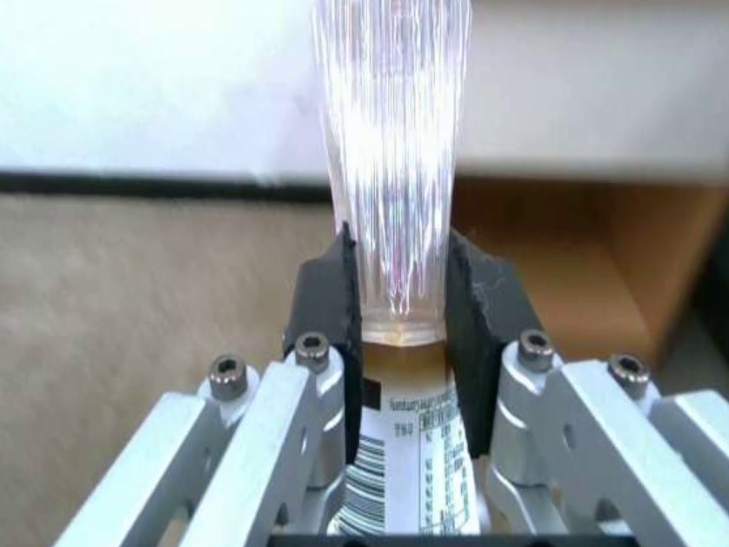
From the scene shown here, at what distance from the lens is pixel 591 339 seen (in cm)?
65.4

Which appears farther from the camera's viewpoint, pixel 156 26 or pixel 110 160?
pixel 110 160

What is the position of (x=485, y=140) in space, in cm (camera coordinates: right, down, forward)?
(13.9, -11.5, 48.5)

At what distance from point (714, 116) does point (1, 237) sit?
4.005 feet

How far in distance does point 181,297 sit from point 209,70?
323 millimetres

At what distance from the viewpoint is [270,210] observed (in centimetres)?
93.6

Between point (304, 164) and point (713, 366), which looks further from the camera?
point (304, 164)

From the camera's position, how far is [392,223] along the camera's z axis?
123 mm

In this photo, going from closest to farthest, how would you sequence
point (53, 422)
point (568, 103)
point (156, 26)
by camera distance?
point (568, 103)
point (53, 422)
point (156, 26)

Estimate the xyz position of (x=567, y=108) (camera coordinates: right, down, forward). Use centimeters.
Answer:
(22.0, -13.5, 45.9)

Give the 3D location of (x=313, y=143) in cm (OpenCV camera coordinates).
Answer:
(-10.4, -20.1, 86.2)

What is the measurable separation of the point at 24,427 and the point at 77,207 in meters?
0.452

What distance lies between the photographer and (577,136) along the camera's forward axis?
1.565 feet

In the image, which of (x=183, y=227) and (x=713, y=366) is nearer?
(x=713, y=366)

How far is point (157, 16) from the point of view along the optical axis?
0.737 metres

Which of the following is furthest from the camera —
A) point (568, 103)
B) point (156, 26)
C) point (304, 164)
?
point (304, 164)

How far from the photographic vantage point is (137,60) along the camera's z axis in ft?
2.559

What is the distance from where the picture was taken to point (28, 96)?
0.828 metres

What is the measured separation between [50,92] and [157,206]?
251mm

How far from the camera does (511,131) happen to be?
47.7cm

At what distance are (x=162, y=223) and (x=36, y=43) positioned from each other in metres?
0.326

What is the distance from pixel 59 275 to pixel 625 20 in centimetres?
95.9

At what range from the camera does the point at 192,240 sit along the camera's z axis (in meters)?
0.878
